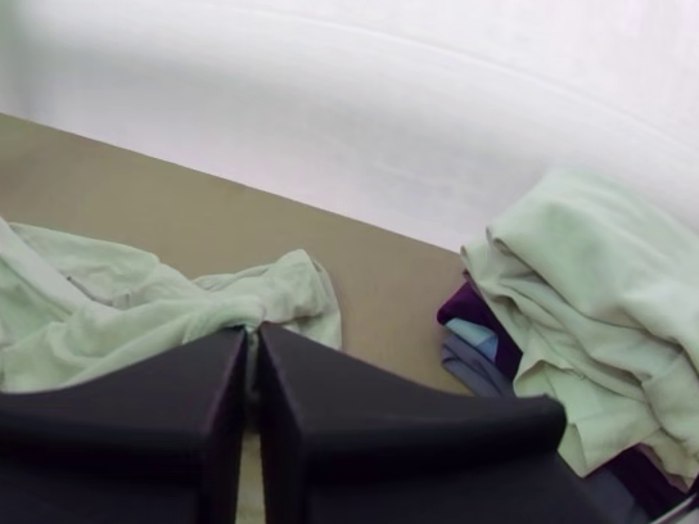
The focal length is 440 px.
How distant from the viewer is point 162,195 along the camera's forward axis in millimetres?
470

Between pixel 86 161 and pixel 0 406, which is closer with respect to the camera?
pixel 0 406

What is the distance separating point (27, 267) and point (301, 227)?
0.932ft

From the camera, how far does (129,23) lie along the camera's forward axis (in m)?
0.477

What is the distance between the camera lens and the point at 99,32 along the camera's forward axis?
19.25 inches

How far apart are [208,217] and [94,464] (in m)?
0.445

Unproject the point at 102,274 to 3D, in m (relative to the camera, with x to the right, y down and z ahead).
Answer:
(-0.227, 0.015, 0.364)

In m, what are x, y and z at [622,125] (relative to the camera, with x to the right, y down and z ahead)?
(0.336, -0.147, 0.436)

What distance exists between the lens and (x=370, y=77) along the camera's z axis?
0.475 metres

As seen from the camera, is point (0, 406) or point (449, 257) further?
point (449, 257)

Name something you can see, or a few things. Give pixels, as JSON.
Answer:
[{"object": "t-shirt", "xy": [115, 329]}]

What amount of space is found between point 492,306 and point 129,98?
55.0 centimetres

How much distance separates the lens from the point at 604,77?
16.16 inches

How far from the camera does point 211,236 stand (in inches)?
17.19

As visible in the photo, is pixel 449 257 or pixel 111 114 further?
pixel 111 114

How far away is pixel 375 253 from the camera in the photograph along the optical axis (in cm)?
47.1

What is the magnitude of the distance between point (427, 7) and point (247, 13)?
21.1cm

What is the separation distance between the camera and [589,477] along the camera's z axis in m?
0.284
